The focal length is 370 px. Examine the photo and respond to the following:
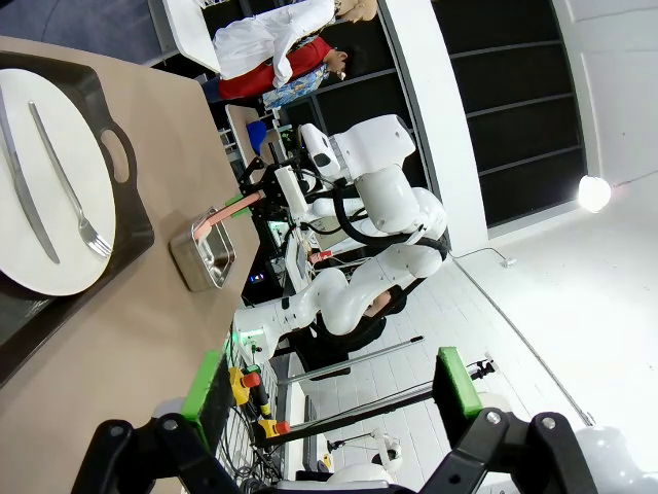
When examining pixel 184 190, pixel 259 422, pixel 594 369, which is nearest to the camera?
pixel 184 190

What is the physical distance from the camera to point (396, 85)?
14.360 feet

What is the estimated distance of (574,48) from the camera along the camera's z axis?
13.129ft

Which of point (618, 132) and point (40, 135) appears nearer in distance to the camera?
point (40, 135)

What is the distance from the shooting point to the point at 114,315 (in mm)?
403

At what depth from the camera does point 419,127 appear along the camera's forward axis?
449.9 cm

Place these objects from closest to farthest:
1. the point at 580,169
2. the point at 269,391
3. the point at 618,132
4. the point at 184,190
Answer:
1. the point at 184,190
2. the point at 269,391
3. the point at 618,132
4. the point at 580,169

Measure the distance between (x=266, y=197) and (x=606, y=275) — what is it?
4.195m

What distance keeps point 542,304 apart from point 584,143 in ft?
10.090

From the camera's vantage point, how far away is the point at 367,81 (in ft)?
14.213

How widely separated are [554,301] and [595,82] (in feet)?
10.499

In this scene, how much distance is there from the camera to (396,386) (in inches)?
129.90

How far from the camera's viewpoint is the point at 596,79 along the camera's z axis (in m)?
3.821

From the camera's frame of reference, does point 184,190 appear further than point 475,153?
No

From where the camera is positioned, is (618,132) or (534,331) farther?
(618,132)

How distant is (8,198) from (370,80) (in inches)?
183.46

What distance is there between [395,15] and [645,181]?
152.07 inches

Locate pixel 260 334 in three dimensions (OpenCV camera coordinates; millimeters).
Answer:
(-215, 262, 1162)

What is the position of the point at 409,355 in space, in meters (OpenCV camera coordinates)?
(0.823, 1.034, 3.615)

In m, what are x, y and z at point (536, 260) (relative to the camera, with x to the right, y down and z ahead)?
(2.595, 0.101, 4.174)

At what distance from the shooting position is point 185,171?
77.8cm

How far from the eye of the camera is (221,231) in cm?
77.3

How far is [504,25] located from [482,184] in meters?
2.327
